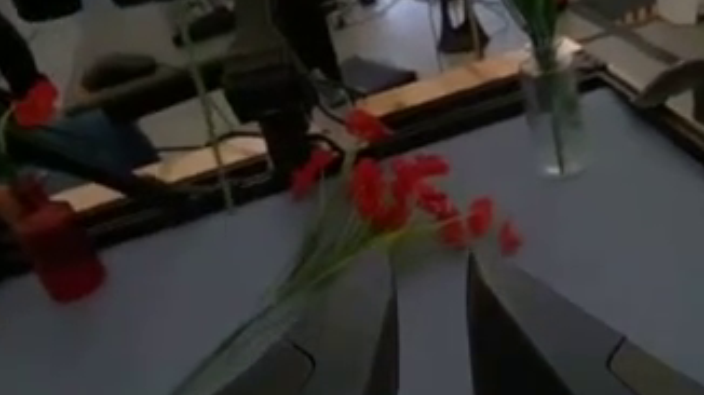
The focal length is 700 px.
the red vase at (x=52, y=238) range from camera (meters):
0.68
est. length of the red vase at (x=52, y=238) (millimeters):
121
